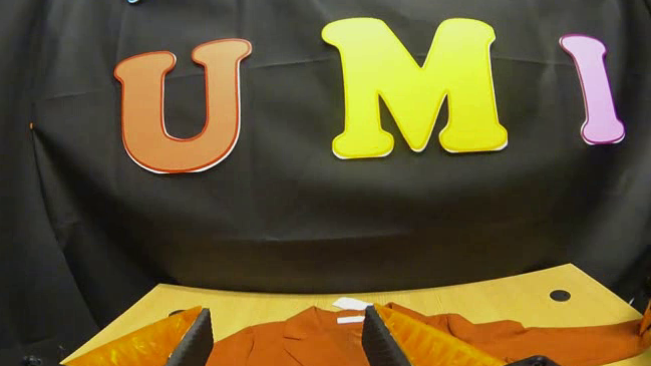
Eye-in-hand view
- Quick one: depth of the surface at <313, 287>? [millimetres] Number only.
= 690
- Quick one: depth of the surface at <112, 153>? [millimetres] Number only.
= 596
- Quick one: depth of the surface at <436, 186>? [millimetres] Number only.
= 581
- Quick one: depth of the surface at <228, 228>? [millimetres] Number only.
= 627
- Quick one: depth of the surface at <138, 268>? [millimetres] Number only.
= 720
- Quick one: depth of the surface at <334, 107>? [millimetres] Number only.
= 571
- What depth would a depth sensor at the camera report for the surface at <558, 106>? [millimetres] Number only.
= 540
